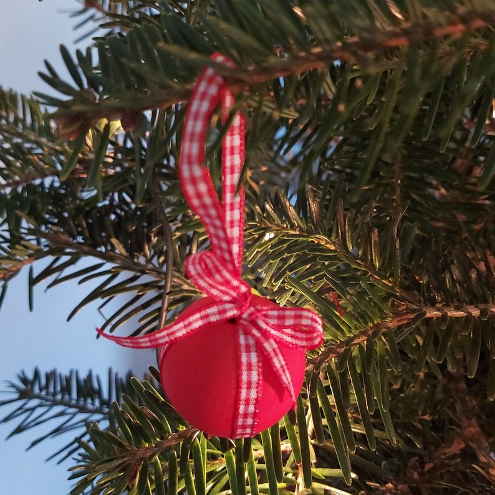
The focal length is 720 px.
- For a two-finger grasp, how wide is the wooden ball?
- 4.0 cm
